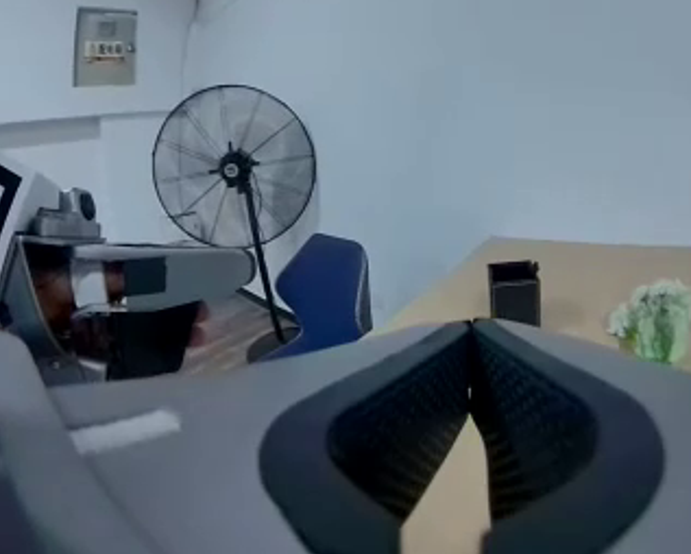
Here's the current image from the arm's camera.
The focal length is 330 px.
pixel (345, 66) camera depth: 126.3 cm
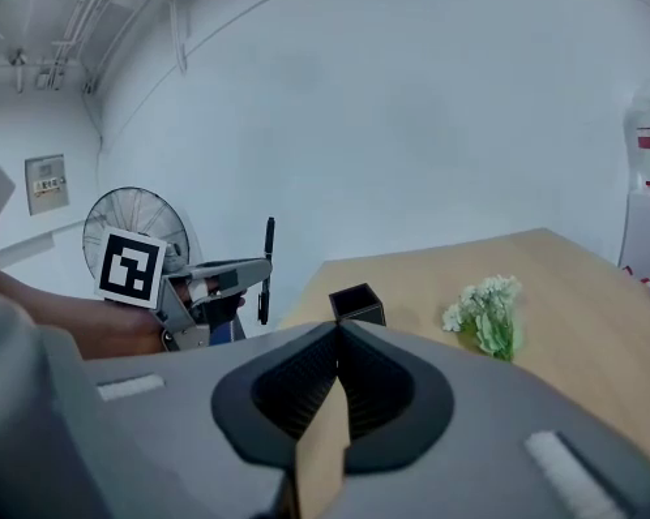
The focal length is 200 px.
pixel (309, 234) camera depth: 90.4 cm
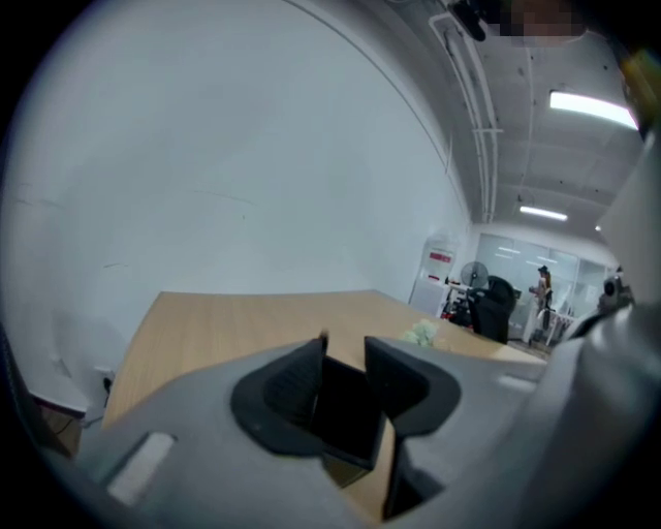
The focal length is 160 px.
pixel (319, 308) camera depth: 53.3 cm
